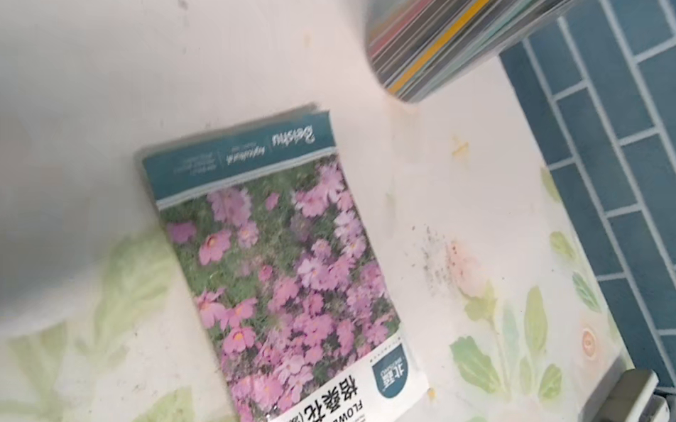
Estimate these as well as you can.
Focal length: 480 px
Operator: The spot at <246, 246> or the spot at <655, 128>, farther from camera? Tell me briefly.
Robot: I'd go with the spot at <655, 128>.
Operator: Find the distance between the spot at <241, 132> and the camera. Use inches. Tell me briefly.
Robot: I'd say 10.1 inches.
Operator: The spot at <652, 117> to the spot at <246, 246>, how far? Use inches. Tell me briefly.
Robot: approx 15.3 inches
